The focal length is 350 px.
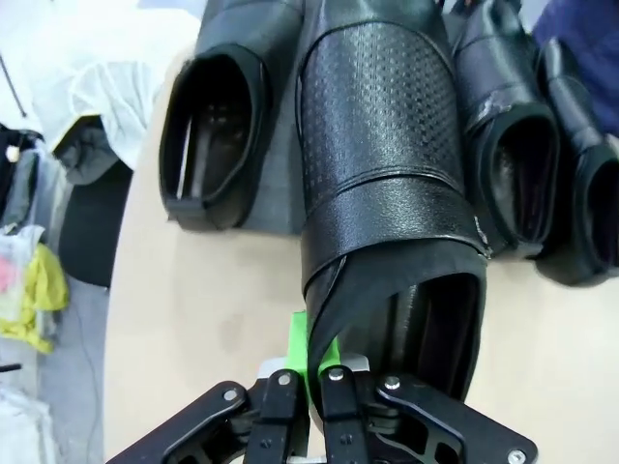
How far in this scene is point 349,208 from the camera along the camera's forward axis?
11.3 centimetres

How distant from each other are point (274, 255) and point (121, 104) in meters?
0.66

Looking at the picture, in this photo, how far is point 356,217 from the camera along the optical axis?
11.0 cm

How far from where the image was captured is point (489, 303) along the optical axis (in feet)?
1.25

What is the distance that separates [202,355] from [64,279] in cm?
122.9

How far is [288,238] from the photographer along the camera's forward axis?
380 millimetres

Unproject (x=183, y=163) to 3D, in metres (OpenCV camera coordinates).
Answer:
(-0.103, -0.059, 0.260)

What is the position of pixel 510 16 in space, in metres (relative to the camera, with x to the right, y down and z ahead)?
(0.203, -0.229, 0.271)

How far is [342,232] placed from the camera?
0.363ft

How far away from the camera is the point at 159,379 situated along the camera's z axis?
0.35 m

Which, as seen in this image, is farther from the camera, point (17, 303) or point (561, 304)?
point (17, 303)

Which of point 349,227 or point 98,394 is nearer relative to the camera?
point 349,227

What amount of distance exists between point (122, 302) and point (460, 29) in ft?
1.56

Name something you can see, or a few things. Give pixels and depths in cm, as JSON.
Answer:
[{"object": "stand", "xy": [282, 179], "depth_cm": 31.4}]

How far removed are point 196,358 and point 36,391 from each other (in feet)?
4.85

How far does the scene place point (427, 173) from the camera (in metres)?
0.12

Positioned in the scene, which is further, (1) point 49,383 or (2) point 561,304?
(1) point 49,383

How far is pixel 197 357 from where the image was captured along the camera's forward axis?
0.35m
